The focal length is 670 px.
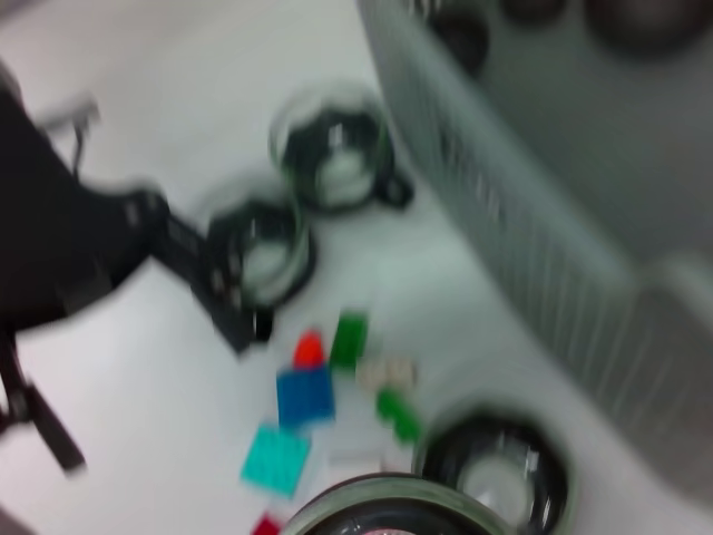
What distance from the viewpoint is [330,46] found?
51.4cm

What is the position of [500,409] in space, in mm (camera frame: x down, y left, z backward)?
(75, -75, -367)

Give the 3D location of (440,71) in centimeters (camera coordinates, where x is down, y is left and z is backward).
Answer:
(-8.3, -3.2, -28.1)

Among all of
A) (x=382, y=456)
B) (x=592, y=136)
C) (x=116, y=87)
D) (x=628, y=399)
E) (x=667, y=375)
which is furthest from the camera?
(x=116, y=87)

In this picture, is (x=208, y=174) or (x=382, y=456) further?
(x=208, y=174)

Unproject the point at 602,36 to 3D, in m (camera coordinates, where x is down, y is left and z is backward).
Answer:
(-0.153, -0.155, -0.443)

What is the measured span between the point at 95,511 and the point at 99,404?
0.210ft

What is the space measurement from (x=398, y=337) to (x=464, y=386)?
0.049 metres

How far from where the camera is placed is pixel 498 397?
0.375 meters

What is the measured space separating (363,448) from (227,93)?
0.290 metres

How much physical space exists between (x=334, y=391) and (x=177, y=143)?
0.232 meters

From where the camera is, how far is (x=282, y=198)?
426 millimetres

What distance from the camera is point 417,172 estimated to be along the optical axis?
424mm

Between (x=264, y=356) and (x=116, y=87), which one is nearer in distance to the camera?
(x=264, y=356)

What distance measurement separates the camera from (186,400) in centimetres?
41.2

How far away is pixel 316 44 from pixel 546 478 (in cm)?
35.3

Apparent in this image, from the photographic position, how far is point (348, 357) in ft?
1.294

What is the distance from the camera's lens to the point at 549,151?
1.430 ft

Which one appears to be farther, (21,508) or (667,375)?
(21,508)

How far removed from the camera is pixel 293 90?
0.502 metres

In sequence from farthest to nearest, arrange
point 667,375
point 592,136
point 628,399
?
point 592,136
point 628,399
point 667,375

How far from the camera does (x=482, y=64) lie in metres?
0.466

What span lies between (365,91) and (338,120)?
0.058 meters
